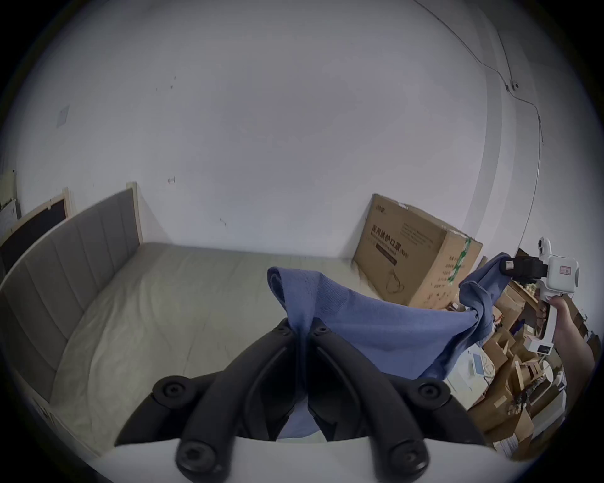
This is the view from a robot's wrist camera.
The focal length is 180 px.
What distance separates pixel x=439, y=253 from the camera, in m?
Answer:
around 0.618 m
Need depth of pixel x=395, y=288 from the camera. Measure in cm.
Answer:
around 84.2 cm
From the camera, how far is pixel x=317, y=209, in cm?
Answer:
around 107.5 cm
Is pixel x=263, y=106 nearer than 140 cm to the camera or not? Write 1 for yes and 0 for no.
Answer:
1
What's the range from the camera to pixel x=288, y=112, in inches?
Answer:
around 30.8 in
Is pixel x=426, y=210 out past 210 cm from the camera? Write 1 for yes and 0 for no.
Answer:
0
